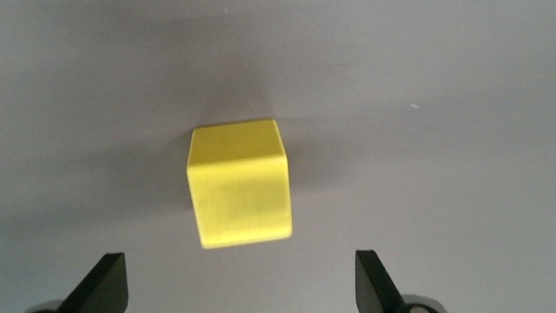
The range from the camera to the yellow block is 188 mm.
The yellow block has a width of 48 mm.
